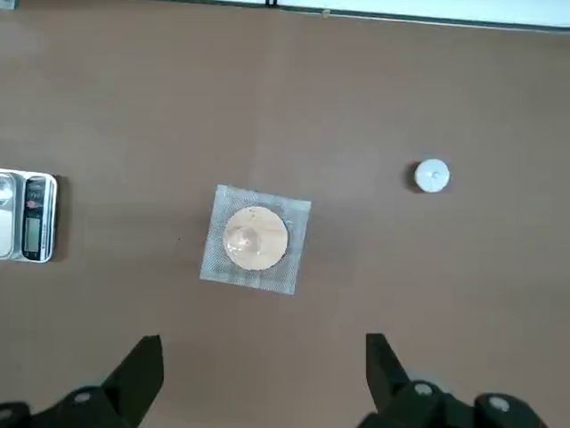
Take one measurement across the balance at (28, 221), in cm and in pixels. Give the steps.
Actual size ≈ 14.7 cm
Edge pixels: (28, 172), (28, 261)
Size in pixels = 261 − 172 = 89 px
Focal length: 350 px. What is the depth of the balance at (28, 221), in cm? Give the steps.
Distance = focal length × actual size ÷ size in pixels = 350 × 14.7 ÷ 89 = 57.8 cm
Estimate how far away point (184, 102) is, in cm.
57.1
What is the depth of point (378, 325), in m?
0.581
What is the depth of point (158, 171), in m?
0.578
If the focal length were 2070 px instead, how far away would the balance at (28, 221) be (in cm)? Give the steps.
Distance = focal length × actual size ÷ size in pixels = 2070 × 14.7 ÷ 89 = 341.9 cm
